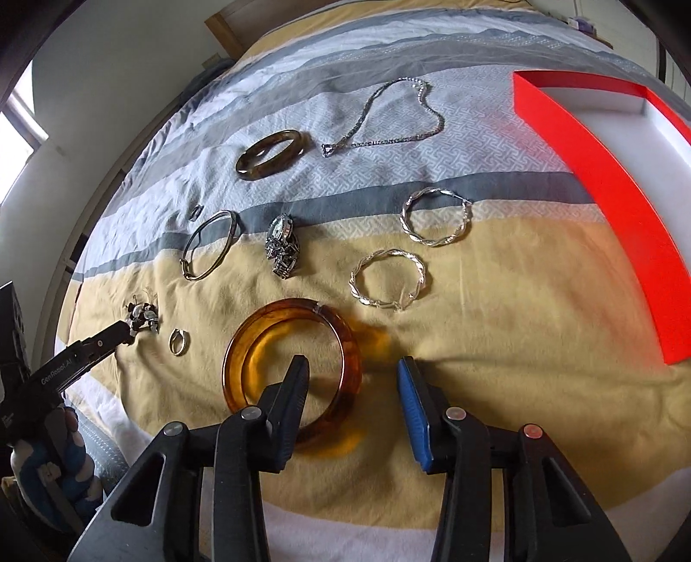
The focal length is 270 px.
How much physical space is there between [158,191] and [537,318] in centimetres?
53.7

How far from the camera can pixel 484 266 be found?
115mm

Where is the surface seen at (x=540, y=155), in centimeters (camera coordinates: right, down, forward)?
(12.2, -9.0, 12.2)

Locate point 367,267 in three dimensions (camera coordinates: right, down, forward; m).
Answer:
(0.008, -0.014, 0.139)

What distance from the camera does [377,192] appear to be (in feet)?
0.518

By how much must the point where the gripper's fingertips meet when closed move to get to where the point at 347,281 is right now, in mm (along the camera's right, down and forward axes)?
(-3, -43, 10)

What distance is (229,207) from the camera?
0.693ft

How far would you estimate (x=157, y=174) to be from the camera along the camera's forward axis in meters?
0.430

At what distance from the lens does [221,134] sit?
339 millimetres

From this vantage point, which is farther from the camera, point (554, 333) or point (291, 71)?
point (291, 71)

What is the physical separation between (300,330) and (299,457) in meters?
0.064

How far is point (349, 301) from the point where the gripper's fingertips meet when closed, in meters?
0.034

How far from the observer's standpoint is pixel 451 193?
13.8 centimetres

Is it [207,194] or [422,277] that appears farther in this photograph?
[207,194]

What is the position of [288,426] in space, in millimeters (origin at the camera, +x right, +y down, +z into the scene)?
(-20, 41, 75)

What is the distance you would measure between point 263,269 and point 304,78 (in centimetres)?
36.1

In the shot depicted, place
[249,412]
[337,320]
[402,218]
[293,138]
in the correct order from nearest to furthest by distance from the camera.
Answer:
[249,412] < [337,320] < [402,218] < [293,138]

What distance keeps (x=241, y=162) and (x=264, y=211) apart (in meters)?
0.097

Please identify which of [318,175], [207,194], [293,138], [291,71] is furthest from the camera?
[291,71]

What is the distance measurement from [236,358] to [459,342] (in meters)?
0.113

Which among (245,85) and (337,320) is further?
(245,85)

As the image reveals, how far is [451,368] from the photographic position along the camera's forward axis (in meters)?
0.102

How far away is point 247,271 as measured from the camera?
16.4 centimetres

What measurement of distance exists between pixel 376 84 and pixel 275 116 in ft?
0.430

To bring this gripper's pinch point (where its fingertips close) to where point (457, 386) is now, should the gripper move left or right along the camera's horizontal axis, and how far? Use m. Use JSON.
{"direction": "right", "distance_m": 0.042}

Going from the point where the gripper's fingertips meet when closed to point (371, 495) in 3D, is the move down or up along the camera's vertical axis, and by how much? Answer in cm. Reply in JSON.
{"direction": "down", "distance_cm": 5.0}

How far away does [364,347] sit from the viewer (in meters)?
0.119
